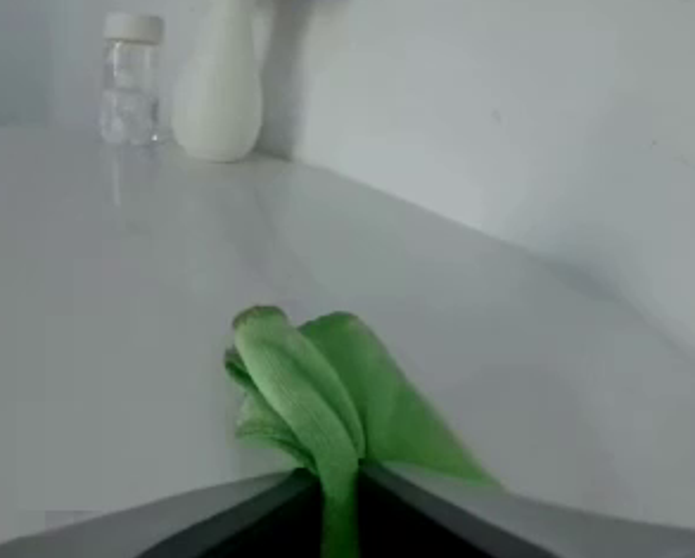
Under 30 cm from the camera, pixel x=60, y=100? nope
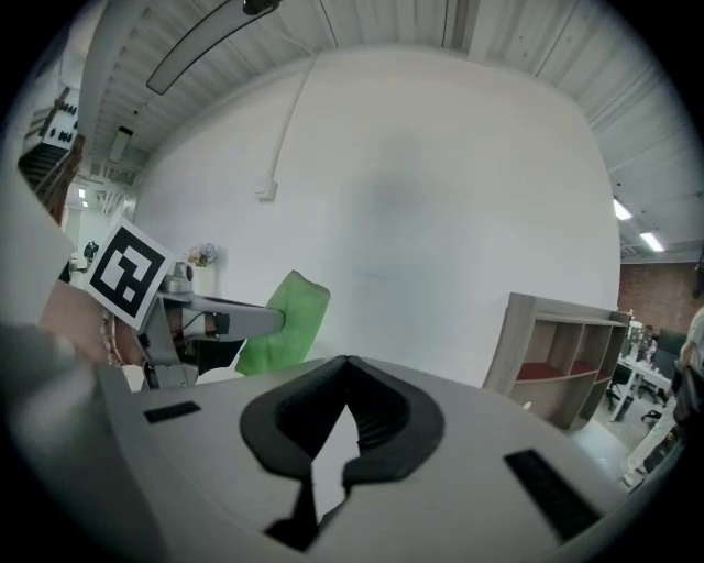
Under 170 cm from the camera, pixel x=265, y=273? yep
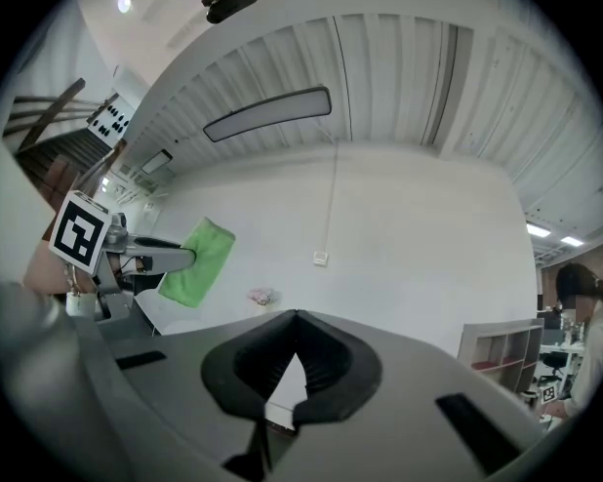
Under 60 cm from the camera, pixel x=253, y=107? nope
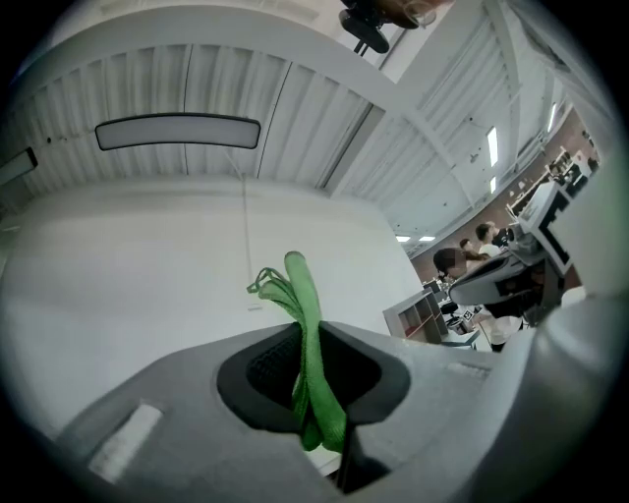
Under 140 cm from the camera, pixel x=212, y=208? yep
